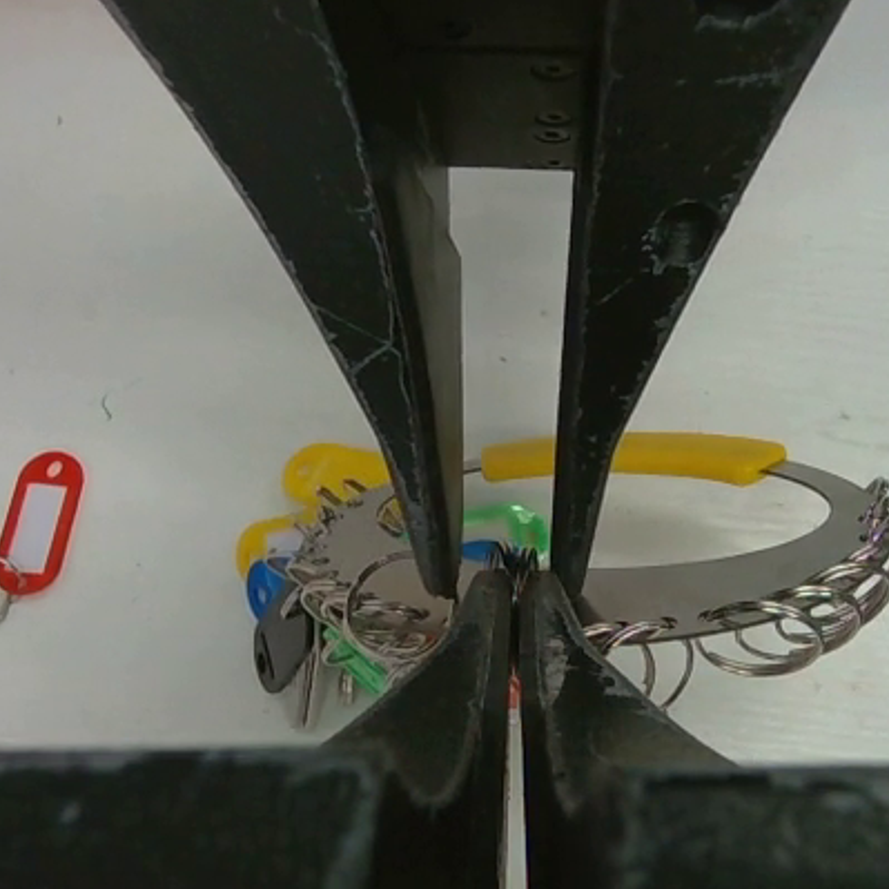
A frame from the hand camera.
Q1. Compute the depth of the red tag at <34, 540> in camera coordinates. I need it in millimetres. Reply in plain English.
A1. The range from the camera to the red tag at <34, 540> is 282 millimetres.

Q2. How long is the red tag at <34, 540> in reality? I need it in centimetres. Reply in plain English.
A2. The longest side of the red tag at <34, 540> is approximately 4.8 centimetres.

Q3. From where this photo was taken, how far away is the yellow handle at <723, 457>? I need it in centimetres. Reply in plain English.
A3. Measured from the camera, the yellow handle at <723, 457> is 21.6 centimetres away.

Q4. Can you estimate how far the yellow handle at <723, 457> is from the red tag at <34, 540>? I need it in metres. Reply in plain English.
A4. The real-world distance between the red tag at <34, 540> and the yellow handle at <723, 457> is approximately 0.221 metres.

